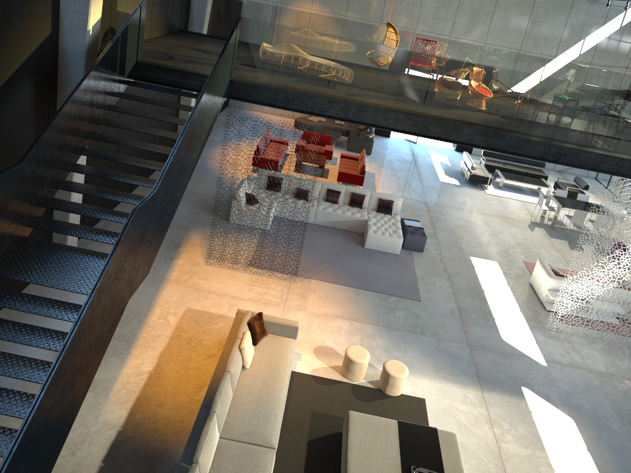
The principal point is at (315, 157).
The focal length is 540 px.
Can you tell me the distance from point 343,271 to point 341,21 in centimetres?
1943

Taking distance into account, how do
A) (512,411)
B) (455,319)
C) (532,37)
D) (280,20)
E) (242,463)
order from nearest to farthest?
(242,463), (512,411), (455,319), (532,37), (280,20)

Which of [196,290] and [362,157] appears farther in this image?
[362,157]

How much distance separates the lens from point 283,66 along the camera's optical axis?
17.7 m

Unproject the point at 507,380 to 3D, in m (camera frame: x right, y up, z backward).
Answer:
(3.27, -3.81, -9.22)

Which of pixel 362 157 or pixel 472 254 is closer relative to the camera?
pixel 472 254

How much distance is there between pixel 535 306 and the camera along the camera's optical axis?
11775 millimetres

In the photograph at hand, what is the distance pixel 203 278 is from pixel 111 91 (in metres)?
3.94

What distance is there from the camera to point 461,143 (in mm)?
9736

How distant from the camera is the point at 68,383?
515 centimetres

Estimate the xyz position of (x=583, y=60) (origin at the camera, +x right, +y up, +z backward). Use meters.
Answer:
(10.54, 3.84, -21.29)

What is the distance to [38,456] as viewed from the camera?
15.8 feet

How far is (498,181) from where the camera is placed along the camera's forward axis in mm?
19871

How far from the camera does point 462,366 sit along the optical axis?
30.8ft

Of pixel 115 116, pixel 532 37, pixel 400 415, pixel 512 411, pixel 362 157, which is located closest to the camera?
pixel 400 415

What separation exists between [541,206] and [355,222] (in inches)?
260

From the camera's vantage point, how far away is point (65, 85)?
891 cm

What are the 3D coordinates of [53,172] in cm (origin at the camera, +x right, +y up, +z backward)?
(-367, -21, -759)

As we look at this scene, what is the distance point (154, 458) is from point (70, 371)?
7.30ft

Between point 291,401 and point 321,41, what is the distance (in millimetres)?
21840

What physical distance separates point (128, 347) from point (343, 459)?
12.1ft

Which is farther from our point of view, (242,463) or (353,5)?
(353,5)

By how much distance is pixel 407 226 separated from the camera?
13.4 metres
